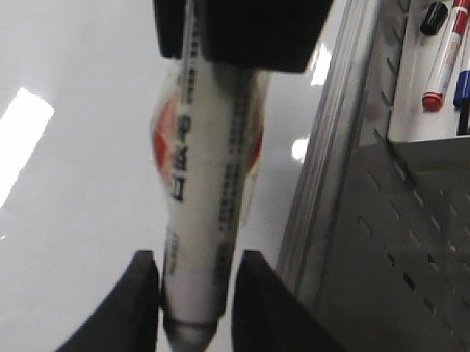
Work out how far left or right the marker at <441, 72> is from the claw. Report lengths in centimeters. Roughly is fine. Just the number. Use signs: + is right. 22
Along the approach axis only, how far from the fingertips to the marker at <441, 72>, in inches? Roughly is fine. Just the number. 14
